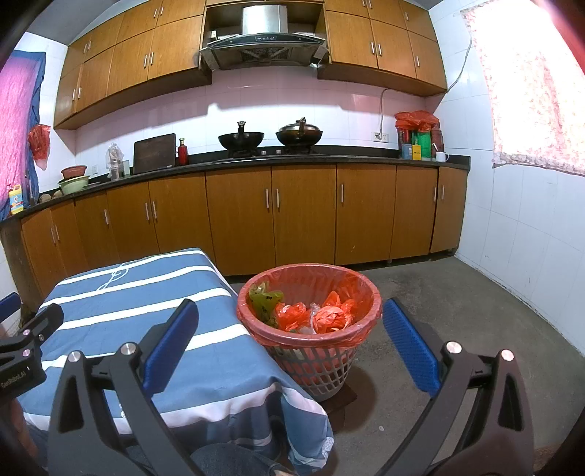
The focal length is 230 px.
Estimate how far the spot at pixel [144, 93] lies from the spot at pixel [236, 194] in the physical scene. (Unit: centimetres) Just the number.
129.5

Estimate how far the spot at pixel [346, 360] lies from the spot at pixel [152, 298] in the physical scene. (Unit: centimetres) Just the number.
42.3

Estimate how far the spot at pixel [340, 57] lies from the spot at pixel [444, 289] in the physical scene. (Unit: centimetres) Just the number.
172.4

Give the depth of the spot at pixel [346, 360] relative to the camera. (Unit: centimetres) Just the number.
38.6

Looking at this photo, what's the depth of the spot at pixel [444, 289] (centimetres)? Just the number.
117.7

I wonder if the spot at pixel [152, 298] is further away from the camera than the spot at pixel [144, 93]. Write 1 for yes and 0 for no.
0

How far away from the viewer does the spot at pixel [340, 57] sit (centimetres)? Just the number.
117.6

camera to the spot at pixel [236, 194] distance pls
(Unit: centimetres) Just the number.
123.9

